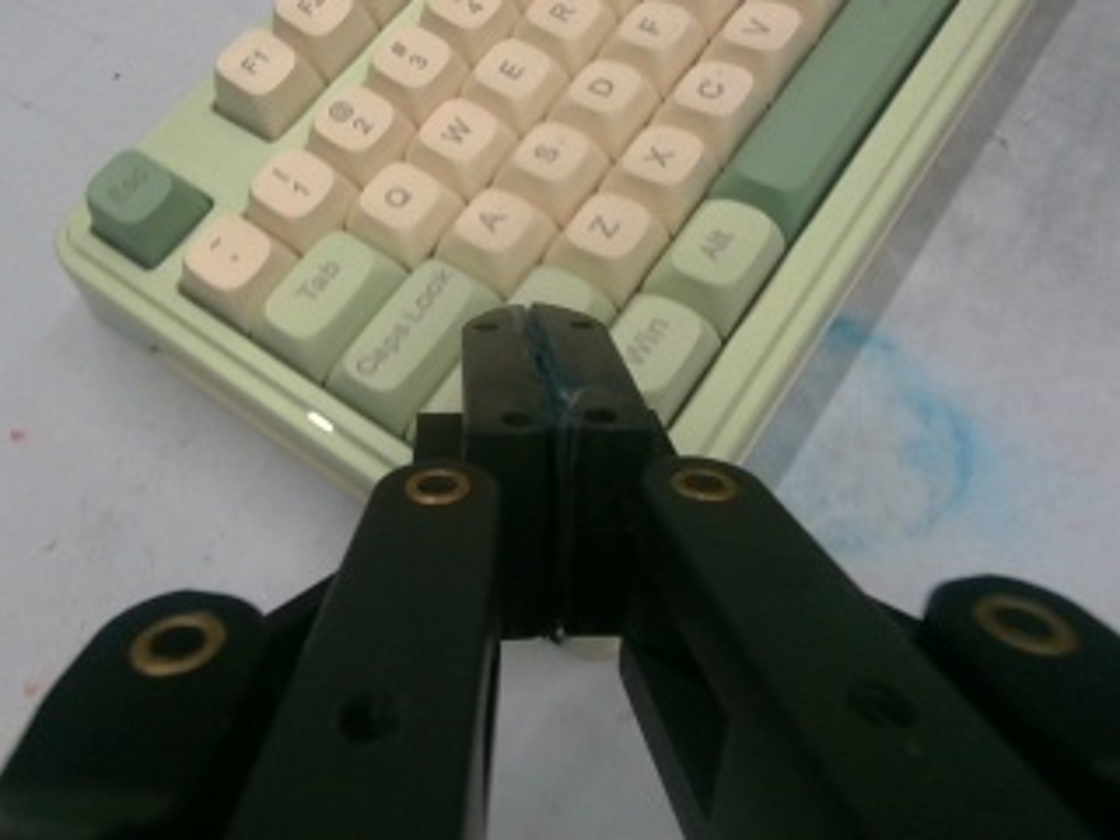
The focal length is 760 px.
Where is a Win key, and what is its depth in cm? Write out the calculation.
Pixel: (663, 344)
Opposite edges: (618, 325), (697, 377)
Size in pixels = √((697 - 618)² + (377 - 325)²) = 95 px
Physical size ≈ 1.6 cm
Depth = focal length × physical size / size in pixels = 760 × 1.6 / 95 = 12.8 cm
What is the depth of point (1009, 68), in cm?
17.4
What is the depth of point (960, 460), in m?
0.14
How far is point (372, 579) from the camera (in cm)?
6.5
